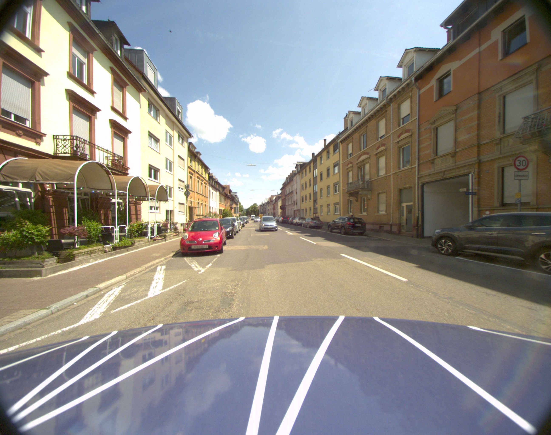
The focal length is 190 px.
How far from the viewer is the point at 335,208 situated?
27083mm

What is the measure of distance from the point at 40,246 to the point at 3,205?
13.3 feet

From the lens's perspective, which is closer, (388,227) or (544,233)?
(544,233)

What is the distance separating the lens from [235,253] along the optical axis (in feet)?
28.6

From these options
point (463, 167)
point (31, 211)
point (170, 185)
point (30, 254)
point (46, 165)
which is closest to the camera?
point (30, 254)

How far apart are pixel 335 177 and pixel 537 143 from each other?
1990 cm

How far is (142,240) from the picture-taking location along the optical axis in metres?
9.58

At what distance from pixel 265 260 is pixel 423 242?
10.4 metres

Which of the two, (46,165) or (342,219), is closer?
(46,165)

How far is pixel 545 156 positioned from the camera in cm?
739

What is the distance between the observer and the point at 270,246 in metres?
10.4

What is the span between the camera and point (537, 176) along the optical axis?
779 cm

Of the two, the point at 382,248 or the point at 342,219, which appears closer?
the point at 382,248

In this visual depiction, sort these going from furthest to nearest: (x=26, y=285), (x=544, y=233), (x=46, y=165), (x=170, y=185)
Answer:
1. (x=170, y=185)
2. (x=46, y=165)
3. (x=544, y=233)
4. (x=26, y=285)

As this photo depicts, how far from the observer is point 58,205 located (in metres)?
8.48

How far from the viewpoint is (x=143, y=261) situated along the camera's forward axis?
7.32 metres

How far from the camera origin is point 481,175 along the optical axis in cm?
967

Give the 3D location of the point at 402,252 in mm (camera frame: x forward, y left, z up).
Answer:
(8664, -5622, -1448)

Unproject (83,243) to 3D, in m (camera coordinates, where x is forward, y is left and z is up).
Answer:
(6.10, 6.11, -0.74)

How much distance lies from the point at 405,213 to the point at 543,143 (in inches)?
325

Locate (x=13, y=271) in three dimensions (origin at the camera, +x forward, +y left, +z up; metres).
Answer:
(4.96, 6.76, -1.33)

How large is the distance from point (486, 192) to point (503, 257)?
5664 millimetres

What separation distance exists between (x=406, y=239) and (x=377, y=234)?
3137 millimetres
